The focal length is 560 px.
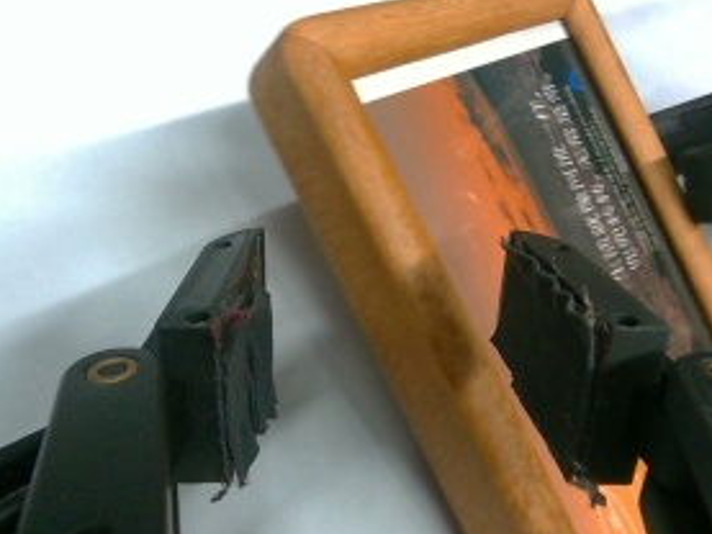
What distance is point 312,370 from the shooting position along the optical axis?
0.145 m

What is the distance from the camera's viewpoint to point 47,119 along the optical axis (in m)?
0.145

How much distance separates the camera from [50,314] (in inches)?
4.88

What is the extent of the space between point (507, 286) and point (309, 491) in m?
0.070

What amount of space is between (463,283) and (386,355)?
0.023 metres

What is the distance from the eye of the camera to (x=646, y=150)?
0.174 metres

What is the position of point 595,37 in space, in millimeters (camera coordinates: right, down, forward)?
(73, -70, 171)

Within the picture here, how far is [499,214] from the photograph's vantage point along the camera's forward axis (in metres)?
0.136

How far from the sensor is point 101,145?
14.8 centimetres

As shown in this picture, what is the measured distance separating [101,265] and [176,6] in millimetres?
100

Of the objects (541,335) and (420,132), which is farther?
(420,132)

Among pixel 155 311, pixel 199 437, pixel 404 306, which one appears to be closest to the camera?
pixel 199 437

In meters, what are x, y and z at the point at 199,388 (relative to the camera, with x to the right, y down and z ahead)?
(-0.021, 0.016, 0.074)

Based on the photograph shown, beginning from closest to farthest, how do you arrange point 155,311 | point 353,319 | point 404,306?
point 404,306 → point 155,311 → point 353,319

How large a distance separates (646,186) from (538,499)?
107 millimetres

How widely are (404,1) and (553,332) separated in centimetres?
8.4

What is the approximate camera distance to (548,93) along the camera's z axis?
158 mm

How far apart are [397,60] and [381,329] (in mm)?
60

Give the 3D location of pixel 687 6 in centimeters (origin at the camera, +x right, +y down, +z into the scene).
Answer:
(22.1, -17.4, 37.4)

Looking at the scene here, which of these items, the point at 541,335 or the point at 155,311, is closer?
the point at 541,335

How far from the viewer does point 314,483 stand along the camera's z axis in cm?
13.3

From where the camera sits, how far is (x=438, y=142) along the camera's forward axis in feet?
0.424

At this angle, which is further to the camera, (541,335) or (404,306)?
(404,306)
